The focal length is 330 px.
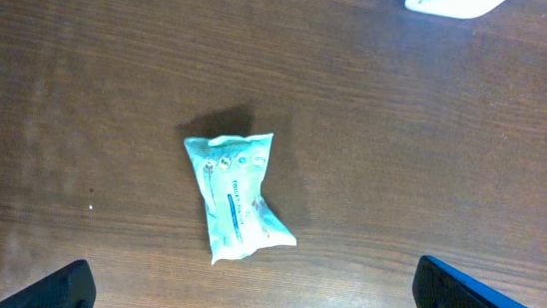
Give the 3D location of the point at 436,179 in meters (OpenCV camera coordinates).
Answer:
(0.177, 0.028, 0.361)

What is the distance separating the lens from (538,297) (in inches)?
15.17

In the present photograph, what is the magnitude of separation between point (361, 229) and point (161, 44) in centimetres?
27.7

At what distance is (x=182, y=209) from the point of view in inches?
12.43

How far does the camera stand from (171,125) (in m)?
0.313

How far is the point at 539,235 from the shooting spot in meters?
0.384

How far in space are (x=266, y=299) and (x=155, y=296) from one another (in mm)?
112

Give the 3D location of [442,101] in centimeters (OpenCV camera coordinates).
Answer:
(18.3, -5.7, 36.0)

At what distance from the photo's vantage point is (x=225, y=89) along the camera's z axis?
1.053ft

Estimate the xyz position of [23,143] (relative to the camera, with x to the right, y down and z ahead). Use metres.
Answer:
(-0.235, -0.010, 0.290)

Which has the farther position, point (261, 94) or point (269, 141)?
point (261, 94)

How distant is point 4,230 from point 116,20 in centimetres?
22.5

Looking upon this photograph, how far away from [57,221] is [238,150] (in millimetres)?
187

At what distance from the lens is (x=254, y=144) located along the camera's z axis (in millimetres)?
297

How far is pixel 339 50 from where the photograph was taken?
340 mm

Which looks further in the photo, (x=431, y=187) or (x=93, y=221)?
(x=431, y=187)

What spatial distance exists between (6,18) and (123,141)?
0.502ft

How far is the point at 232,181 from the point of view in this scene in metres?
0.288

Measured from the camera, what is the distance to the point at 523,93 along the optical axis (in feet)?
1.236

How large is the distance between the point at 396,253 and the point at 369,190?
0.076 m

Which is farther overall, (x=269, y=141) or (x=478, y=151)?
(x=478, y=151)
